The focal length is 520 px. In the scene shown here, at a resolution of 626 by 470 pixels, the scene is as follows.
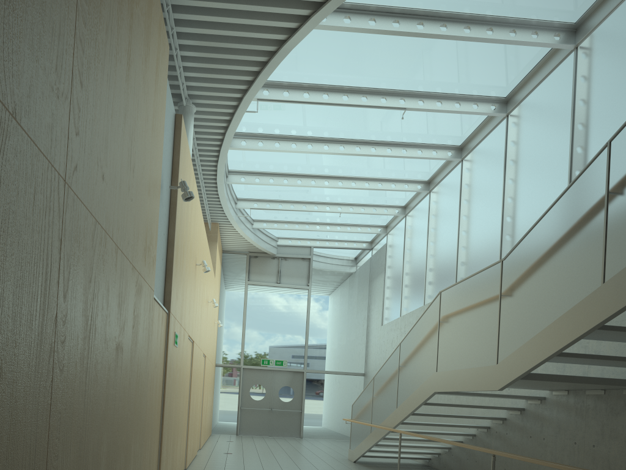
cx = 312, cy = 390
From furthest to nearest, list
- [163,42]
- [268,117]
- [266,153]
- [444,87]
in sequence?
1. [266,153]
2. [268,117]
3. [444,87]
4. [163,42]

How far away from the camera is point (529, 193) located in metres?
7.51

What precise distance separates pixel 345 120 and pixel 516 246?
5.45 metres

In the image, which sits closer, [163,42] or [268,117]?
[163,42]

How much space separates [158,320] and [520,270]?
3309 millimetres

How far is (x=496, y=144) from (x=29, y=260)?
8703 mm

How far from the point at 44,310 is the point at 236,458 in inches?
326

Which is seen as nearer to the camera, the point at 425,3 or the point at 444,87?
the point at 425,3

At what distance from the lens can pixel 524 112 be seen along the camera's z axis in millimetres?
7784

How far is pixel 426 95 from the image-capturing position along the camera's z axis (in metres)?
8.05

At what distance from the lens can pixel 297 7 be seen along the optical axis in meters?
5.46

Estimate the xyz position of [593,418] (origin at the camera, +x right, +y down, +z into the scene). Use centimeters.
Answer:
(315, 31, 582)

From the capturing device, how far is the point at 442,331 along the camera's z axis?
633cm

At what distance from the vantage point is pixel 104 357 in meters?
2.87

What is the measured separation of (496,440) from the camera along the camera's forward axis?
796 cm

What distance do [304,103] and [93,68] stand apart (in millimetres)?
6213

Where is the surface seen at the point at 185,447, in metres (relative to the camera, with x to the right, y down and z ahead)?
(-2.01, 0.89, 8.18)

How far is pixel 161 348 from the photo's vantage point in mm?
5083

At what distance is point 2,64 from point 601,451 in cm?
602

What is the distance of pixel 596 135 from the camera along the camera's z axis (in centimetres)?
612

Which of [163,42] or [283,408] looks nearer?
[163,42]

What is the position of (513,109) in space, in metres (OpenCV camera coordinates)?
(3.12, -4.38, 8.10)

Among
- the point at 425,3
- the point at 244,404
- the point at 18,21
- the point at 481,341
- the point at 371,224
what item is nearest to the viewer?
the point at 18,21
